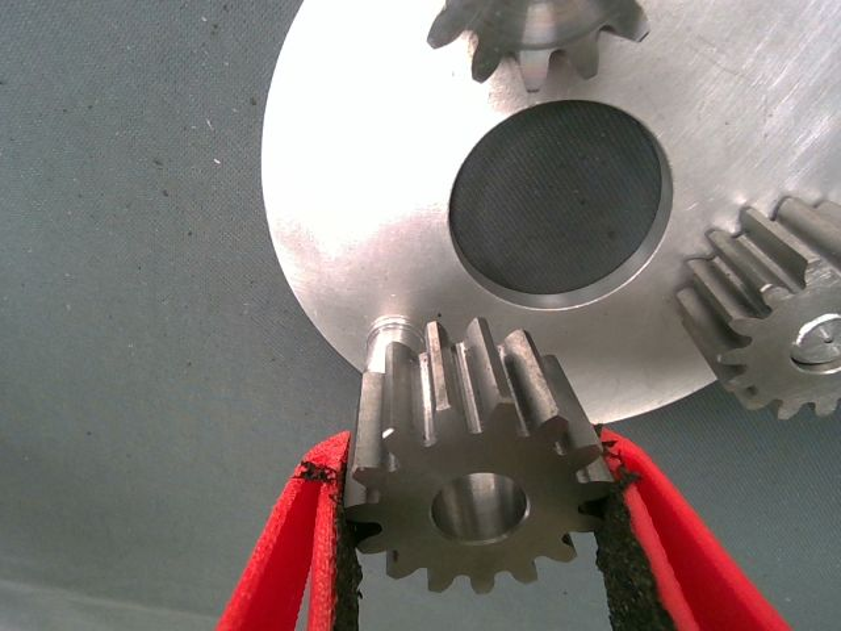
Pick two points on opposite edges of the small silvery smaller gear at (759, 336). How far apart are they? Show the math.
Actual size ≈ 4.1 cm
Edge pixels: (759, 213), (759, 408)
Size in the image = 408 - 213 = 195 px
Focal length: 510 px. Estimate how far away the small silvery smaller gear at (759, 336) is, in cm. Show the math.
Distance from the camera = focal length * actual size / size in the image = 510 * 4.1 / 195 = 10.7 cm
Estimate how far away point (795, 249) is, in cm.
9.4
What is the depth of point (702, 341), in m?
0.112
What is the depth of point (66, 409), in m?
0.167
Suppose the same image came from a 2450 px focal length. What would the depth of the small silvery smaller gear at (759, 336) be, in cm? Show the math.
Distance from the camera = focal length * actual size / size in the image = 2450 * 4.1 / 195 = 51.5 cm
